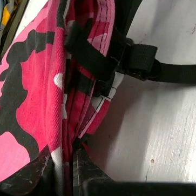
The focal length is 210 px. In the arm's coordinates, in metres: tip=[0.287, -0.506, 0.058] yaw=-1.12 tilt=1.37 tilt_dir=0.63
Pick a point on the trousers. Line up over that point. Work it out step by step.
Trousers: at (21, 101)
Going straight down, the gripper lands at: (97, 158)
Gap right in the picture ≈ -0.053 m
Gap up in the picture ≈ 0.056 m
Picture right, in the arm's axes = (cos(yaw), sin(yaw)) = (cos(-1.12), sin(-1.12)) = (0.436, -0.900)
Picture up, in the arm's axes = (-sin(yaw), cos(yaw)) = (0.900, 0.436)
Move = gap right × picture right + gap up × picture up = -0.053 × (0.436, -0.900) + 0.056 × (0.900, 0.436) = (0.027, 0.072) m
New position = tip + move = (0.287, -0.506) + (0.027, 0.072) = (0.314, -0.434) m
Length of the move = √(0.027² + 0.072²) = 0.077 m
Lined up already (within 0.02 m)? 0.077 ≥ 0.02, so no
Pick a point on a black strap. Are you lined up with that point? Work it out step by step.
Black strap: at (175, 73)
Going straight down, the gripper lands at: (97, 158)
Gap right in the picture ≈ 0.074 m
Gap up in the picture ≈ 0.041 m
Picture right, in the arm's axes = (cos(yaw), sin(yaw)) = (cos(-1.12), sin(-1.12)) = (0.436, -0.900)
Picture up, in the arm's axes = (-sin(yaw), cos(yaw)) = (0.900, 0.436)
Move = gap right × picture right + gap up × picture up = 0.074 × (0.436, -0.900) + 0.041 × (0.900, 0.436) = (0.069, -0.049) m
New position = tip + move = (0.287, -0.506) + (0.069, -0.049) = (0.356, -0.555) m
Length of the move = √(0.069² + (-0.049)²) = 0.085 m
Lined up (within 0.02 m)? 0.085 ≥ 0.02, so no
